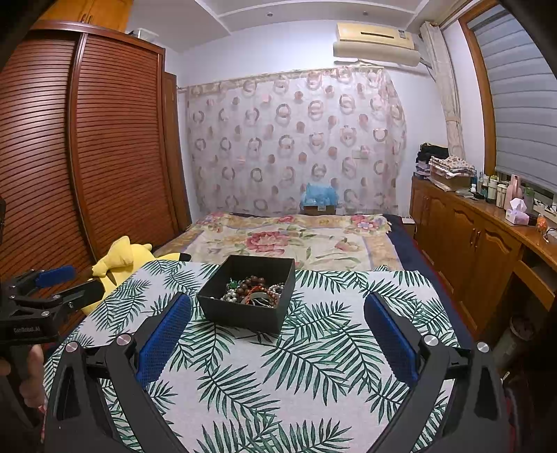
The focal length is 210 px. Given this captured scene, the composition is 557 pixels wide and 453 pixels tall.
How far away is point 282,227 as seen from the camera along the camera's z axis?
1422mm

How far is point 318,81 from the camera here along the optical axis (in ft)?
5.52

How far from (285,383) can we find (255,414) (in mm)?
56

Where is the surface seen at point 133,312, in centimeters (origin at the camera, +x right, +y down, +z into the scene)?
(-28.4, 15.3, 33.7)

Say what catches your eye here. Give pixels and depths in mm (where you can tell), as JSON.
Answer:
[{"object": "black open box", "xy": [243, 313], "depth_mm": 288}, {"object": "yellow plush toy", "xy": [122, 258], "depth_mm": 647}, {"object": "wooden sideboard", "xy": [480, 237]}, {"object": "palm-leaf cloth", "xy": [278, 365], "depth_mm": 243}, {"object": "floral cover", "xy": [288, 240], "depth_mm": 1250}]

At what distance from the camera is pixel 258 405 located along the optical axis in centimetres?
19.1

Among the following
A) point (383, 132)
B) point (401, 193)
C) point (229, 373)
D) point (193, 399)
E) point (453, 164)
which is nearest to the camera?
point (193, 399)

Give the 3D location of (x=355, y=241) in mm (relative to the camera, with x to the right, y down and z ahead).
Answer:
(446, 37, 1158)

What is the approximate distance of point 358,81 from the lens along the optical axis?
1590 mm

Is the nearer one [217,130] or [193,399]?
[193,399]

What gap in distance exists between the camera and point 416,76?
1.40 metres

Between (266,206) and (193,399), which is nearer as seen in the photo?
(193,399)

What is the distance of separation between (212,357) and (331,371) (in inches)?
6.38

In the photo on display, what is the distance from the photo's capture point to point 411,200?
6.280ft

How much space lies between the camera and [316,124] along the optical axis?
6.160 ft

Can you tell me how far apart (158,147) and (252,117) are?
1.11 metres

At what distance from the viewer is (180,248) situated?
3.646 ft

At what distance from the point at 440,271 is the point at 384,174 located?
108.1 centimetres
